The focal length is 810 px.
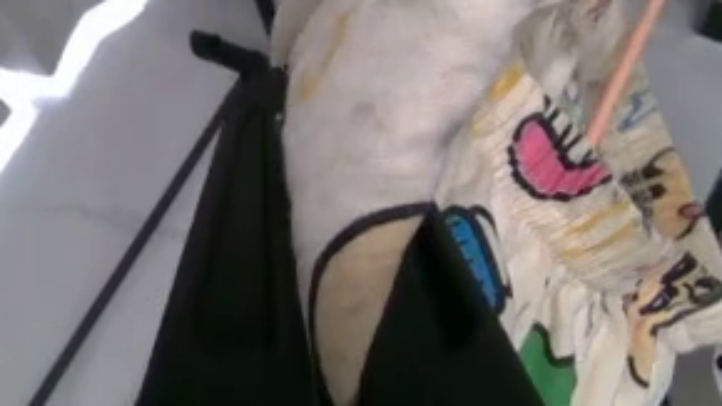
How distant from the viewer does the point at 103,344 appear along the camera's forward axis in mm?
1162

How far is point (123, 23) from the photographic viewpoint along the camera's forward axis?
1394 millimetres

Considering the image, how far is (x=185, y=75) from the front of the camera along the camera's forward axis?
1.344 metres

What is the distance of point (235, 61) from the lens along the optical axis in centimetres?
132.2

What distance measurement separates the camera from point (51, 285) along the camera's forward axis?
3.964 feet

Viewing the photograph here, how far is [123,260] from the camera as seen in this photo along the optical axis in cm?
121.4

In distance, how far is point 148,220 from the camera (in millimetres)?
1239

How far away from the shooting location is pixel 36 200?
1.263 m
